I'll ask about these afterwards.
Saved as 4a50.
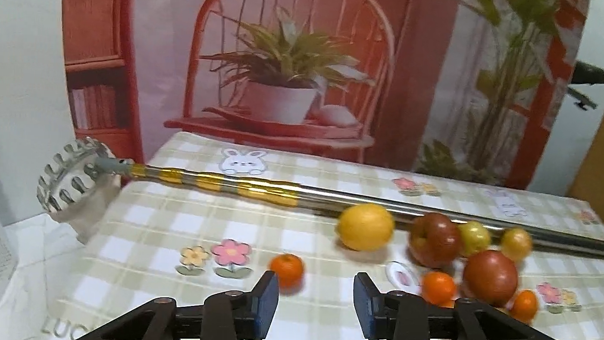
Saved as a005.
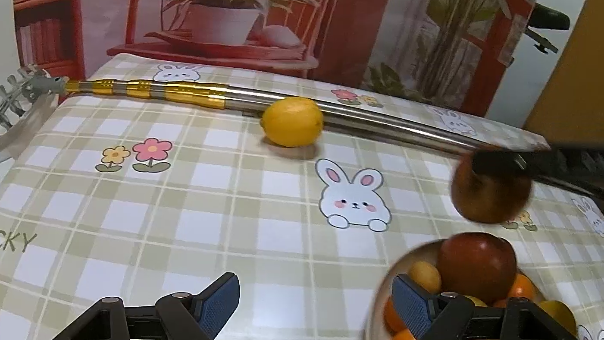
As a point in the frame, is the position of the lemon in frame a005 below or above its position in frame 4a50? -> above
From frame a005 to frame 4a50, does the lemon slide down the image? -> yes
